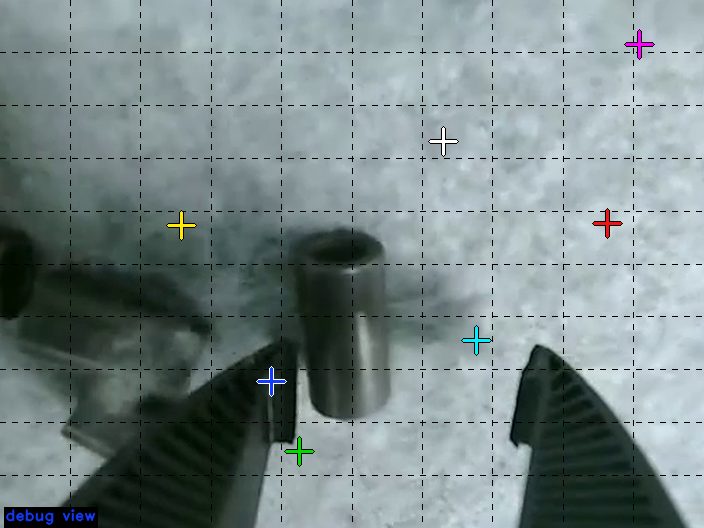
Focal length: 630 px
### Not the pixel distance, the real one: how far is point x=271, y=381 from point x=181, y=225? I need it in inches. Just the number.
1.5

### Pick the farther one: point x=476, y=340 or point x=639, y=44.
point x=476, y=340

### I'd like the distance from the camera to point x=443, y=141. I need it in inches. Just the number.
4.7

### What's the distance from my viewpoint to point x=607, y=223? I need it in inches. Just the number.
4.9

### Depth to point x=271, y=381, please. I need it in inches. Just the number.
4.4

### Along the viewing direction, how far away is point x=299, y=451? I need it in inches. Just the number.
6.0

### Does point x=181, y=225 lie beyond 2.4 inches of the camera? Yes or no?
yes

